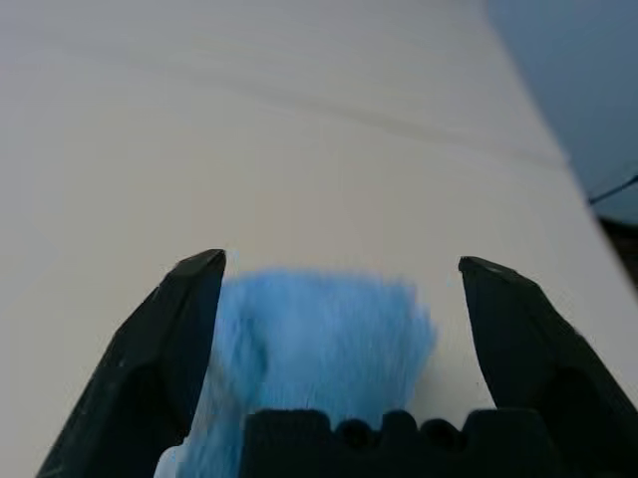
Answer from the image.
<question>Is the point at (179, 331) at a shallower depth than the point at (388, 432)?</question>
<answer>No.</answer>
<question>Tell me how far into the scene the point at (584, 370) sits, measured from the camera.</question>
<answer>Roughly 73 millimeters.</answer>
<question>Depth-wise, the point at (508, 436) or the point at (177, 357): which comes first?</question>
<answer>The point at (508, 436).</answer>
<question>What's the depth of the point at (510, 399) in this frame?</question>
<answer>Roughly 90 millimeters.</answer>
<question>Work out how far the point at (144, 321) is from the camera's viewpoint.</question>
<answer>Roughly 82 millimeters.</answer>
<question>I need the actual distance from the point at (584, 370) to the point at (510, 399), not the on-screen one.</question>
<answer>Roughly 21 millimeters.</answer>
